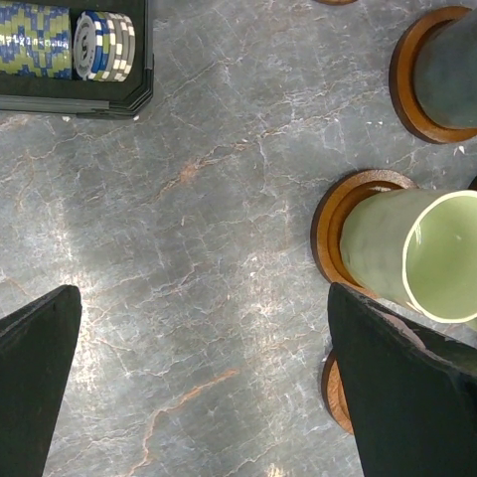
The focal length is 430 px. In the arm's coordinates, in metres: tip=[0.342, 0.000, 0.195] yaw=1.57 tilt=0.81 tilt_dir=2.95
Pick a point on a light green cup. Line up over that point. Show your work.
Light green cup: pixel (427, 238)
Spot straight below the gripper: (157, 242)
Gap right in the image ≈ 0.217 m
Gap up in the image ≈ -0.001 m
Image right, in the arm's axes = (cos(yaw), sin(yaw)) = (cos(1.57), sin(1.57)) = (0.001, 1.000)
Image up, in the arm's axes = (-sin(yaw), cos(yaw)) = (-1.000, 0.001)
Move = gap right × image right + gap up × image up = 0.217 × (0.001, 1.000) + (-0.001) × (-1.000, 0.001) = (0.001, 0.217) m
New position = tip + move = (0.342, 0.000) + (0.001, 0.217) = (0.343, 0.217) m
Distance to move = √(0.001² + 0.217²) = 0.217 m
Lined up before the move (within 0.02 m)? 0.217 ≥ 0.02, so no
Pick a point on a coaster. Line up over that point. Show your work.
Coaster: pixel (421, 126)
Spot straight below the gripper: (157, 242)
Gap right in the image ≈ 0.220 m
Gap up in the image ≈ 0.092 m
Image right, in the arm's axes = (cos(yaw), sin(yaw)) = (cos(1.57), sin(1.57)) = (0.001, 1.000)
Image up, in the arm's axes = (-sin(yaw), cos(yaw)) = (-1.000, 0.001)
Move = gap right × image right + gap up × image up = 0.220 × (0.001, 1.000) + 0.092 × (-1.000, 0.001) = (-0.092, 0.220) m
New position = tip + move = (0.342, 0.000) + (-0.092, 0.220) = (0.250, 0.220) m
Distance to move = √((-0.092)² + 0.220²) = 0.238 m
Lined up before the move (within 0.02 m)? 0.238 ≥ 0.02, so no
